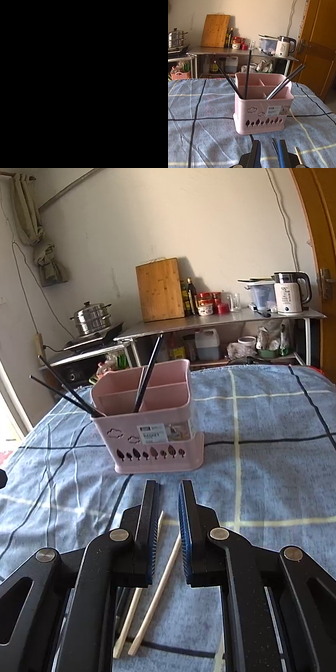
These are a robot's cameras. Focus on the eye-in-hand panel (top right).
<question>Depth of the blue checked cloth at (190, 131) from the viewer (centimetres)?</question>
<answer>Estimated at 30.2 cm.</answer>
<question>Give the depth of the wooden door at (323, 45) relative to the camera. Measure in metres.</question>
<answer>Close to 1.454 m.</answer>
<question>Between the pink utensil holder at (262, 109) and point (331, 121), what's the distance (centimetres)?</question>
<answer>Roughly 30.8 cm.</answer>
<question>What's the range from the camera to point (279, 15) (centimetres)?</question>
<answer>I'd estimate 155.4 cm.</answer>
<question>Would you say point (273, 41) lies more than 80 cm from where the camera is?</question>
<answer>Yes</answer>
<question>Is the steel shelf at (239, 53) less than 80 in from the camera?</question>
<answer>Yes</answer>
